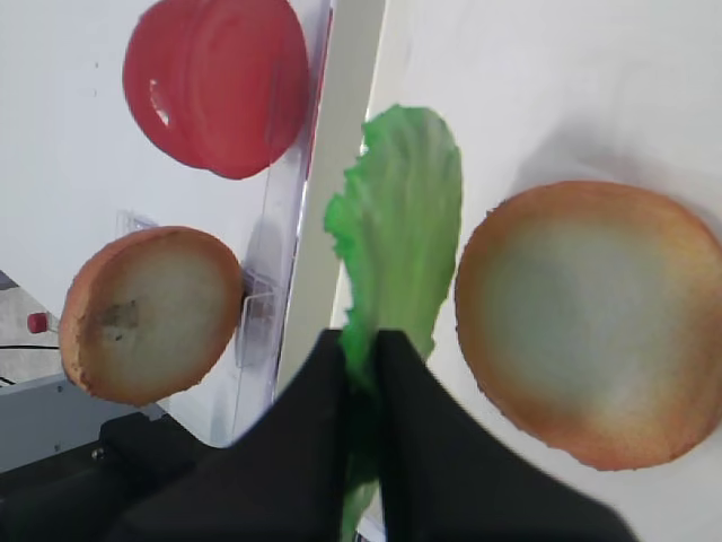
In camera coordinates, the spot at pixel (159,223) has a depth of 0.380 m.
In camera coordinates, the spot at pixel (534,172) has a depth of 0.213 m.
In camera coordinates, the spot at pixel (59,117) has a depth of 0.458 m.
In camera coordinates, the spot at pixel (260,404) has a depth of 0.325 m.
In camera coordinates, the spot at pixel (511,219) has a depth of 0.203 m.
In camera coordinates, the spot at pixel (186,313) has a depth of 0.288 m.
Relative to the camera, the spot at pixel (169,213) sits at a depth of 0.372 m.
